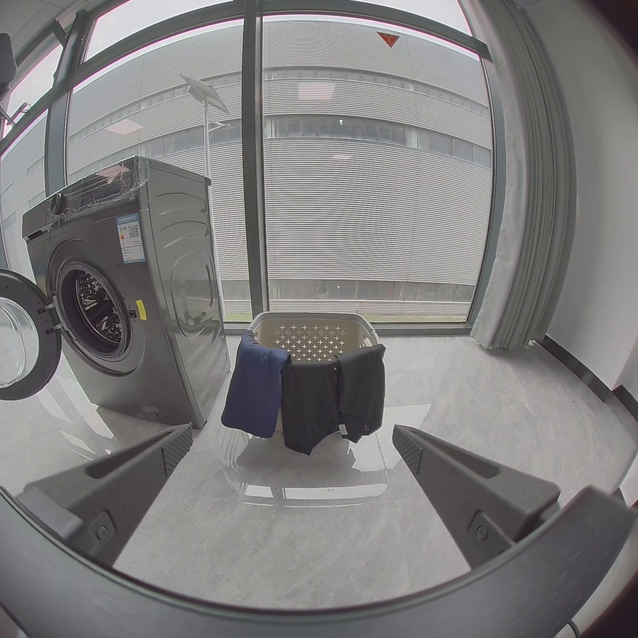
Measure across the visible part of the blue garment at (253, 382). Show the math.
True size ~ 14.1 cm
Edge pixels: (231, 377), (282, 389)
Apparent size = sqrt((282 - 231)**2 + (389 - 377)**2) = 52 px
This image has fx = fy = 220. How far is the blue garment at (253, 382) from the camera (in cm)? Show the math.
Depth = focal length * true size / apparent size = 220 * 14.1 / 52 = 59.7 cm
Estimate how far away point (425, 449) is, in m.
0.072
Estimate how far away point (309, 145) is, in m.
0.923
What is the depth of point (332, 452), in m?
0.619
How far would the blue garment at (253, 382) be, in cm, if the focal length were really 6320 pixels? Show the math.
Depth = focal length * true size / apparent size = 6320 * 14.1 / 52 = 1713.7 cm
